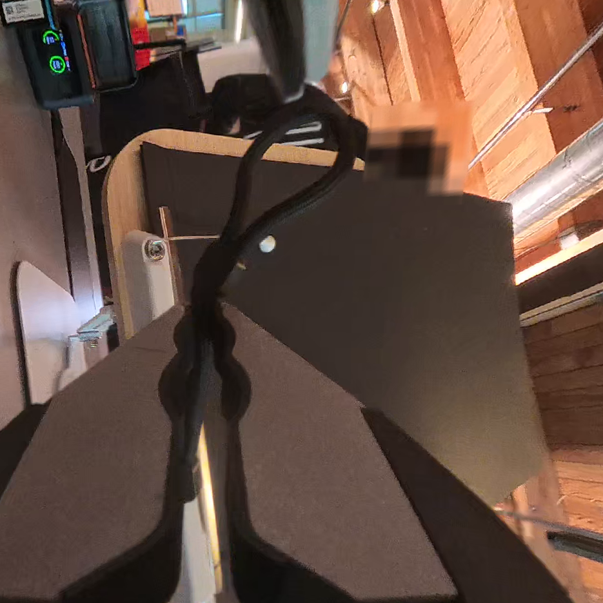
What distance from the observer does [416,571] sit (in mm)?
68

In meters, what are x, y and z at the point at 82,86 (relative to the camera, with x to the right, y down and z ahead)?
(-0.192, -0.182, 0.446)

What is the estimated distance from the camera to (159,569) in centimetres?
6.5

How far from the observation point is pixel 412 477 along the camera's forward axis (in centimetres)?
8.3

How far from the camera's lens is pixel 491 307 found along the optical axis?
0.546 meters

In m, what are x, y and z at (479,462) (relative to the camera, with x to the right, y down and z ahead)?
(0.152, 0.148, 0.482)

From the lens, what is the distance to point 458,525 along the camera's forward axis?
0.249ft

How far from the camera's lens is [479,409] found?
0.498 meters

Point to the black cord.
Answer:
(247, 234)

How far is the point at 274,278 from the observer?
1.100 ft

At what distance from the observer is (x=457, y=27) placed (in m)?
4.963
